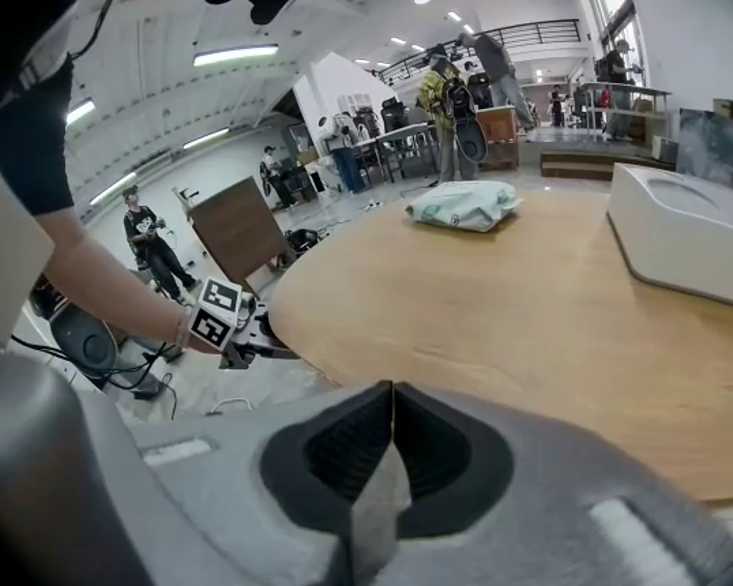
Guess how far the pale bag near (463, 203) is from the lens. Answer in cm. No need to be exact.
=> 28 centimeters
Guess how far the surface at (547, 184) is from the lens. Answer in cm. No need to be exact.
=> 136 centimeters
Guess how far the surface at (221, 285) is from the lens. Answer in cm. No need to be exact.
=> 31 centimeters
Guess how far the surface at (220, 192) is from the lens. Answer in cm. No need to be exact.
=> 110 centimeters
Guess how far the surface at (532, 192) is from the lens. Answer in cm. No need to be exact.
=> 32 centimeters
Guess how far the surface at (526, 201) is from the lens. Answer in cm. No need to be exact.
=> 31 centimeters
